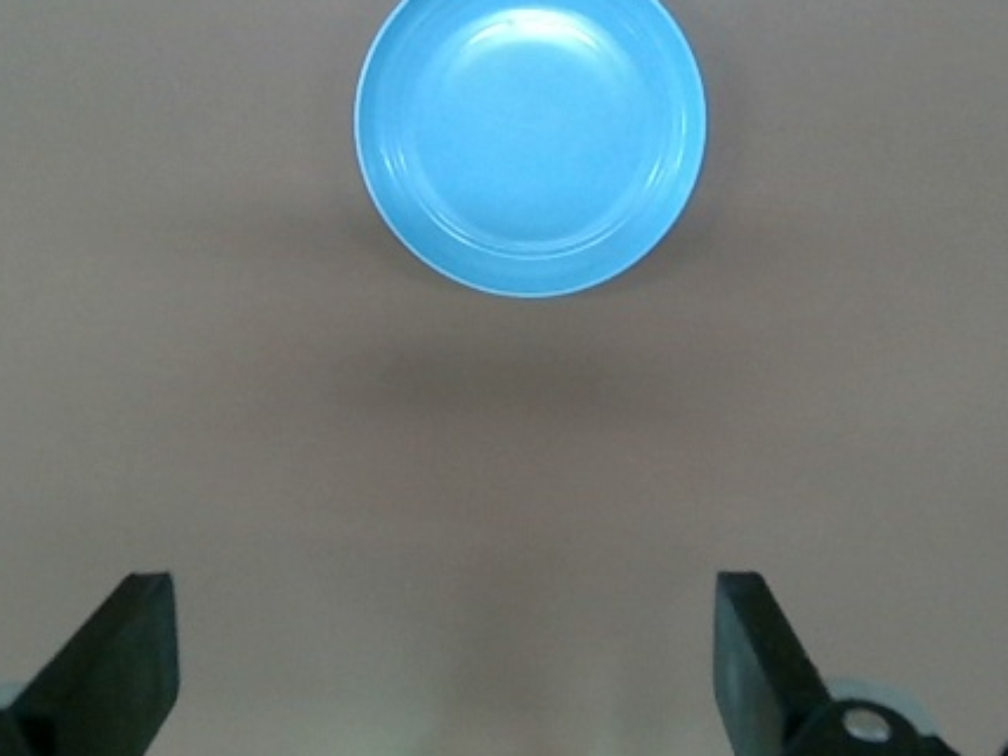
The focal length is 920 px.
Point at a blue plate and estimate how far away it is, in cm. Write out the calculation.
Pixel: (532, 119)
Endpoints: (357, 121), (704, 121)
Size in the image = 704 - 357 = 347 px
Physical size ≈ 19.6 cm
Distance = focal length * physical size / size in the image = 920 * 19.6 / 347 = 52.0 cm
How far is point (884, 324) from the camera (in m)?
0.560
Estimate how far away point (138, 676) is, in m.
0.135
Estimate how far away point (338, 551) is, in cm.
61.1
